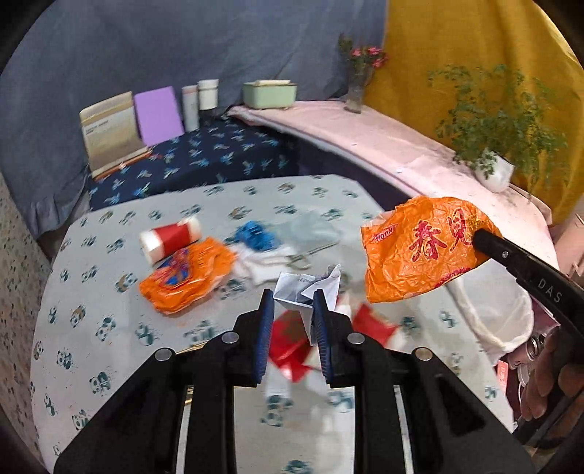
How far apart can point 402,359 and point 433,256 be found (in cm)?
12.0

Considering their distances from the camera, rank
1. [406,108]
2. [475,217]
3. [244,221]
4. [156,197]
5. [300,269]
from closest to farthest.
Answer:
1. [475,217]
2. [300,269]
3. [244,221]
4. [156,197]
5. [406,108]

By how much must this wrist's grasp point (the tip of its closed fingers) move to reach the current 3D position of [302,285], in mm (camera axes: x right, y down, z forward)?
(6, -5, 5)

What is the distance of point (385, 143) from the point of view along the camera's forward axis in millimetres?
667

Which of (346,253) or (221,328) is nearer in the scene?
(221,328)

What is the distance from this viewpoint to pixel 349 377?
0.061 m

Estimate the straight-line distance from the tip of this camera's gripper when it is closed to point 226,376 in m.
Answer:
0.076

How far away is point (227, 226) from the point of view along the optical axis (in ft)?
1.142

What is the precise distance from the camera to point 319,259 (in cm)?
31.5

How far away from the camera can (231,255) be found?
28.6 cm

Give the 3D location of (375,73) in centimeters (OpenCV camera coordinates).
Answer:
(44.2, -87.2, 90.5)

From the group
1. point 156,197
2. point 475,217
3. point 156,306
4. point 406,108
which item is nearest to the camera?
point 475,217

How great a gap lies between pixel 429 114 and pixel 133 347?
1.300 meters

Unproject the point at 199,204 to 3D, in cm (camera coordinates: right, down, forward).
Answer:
(-16.9, -5.8, 38.1)

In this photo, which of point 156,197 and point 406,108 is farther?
point 406,108

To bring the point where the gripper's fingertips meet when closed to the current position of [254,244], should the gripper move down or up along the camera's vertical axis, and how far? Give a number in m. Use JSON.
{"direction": "up", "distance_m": 0.024}

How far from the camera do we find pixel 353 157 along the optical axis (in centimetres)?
54.6

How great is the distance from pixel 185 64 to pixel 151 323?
88.5 cm

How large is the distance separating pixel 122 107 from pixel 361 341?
2.948 feet

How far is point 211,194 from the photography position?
407mm

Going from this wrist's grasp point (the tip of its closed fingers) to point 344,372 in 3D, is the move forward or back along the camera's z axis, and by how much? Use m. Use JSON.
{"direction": "back", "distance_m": 0.069}

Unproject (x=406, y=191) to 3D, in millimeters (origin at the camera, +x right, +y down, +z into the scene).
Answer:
(268, -107, 473)

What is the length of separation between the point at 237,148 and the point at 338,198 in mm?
397

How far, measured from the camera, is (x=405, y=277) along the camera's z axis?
158 millimetres

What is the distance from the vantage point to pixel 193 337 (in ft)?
0.704

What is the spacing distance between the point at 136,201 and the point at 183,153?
0.290 m

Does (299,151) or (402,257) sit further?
(299,151)
